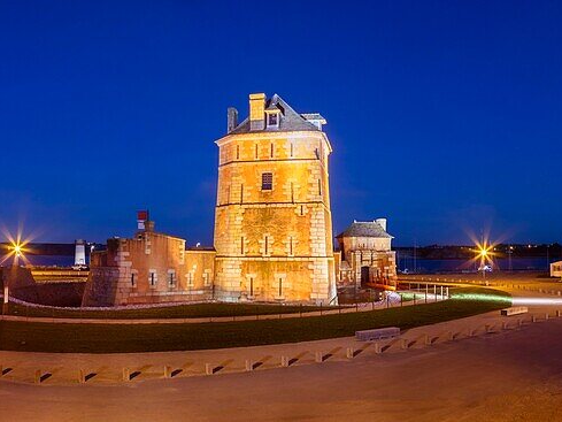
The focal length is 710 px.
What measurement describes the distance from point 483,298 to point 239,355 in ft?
95.5

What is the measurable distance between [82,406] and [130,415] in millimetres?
1496

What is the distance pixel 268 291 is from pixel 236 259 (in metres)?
2.74

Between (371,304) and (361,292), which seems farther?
(361,292)

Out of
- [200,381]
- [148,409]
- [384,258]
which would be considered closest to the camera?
[148,409]

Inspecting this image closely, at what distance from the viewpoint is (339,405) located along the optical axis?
16.0 metres

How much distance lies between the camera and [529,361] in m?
21.5

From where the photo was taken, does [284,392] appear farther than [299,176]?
No

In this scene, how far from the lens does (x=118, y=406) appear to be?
616 inches

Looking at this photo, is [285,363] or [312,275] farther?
[312,275]

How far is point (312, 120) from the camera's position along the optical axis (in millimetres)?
45167

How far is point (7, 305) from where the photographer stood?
3414cm

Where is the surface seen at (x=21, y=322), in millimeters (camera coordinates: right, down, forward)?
(-11305, 4908, 29710)

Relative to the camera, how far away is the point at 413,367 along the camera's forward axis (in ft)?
68.1

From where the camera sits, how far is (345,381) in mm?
18720

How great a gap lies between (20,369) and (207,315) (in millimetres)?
15265

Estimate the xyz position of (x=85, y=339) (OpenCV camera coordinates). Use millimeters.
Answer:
(-7319, 4868, 25963)

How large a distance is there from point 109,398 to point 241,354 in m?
7.32

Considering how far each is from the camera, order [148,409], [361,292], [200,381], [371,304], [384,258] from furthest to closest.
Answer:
[384,258] → [361,292] → [371,304] → [200,381] → [148,409]

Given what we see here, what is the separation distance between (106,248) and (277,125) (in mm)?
13195

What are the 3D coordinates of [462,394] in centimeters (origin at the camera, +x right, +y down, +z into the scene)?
(401, 417, 1710)

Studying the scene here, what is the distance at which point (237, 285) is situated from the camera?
142 ft

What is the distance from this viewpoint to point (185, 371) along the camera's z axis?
19.8m
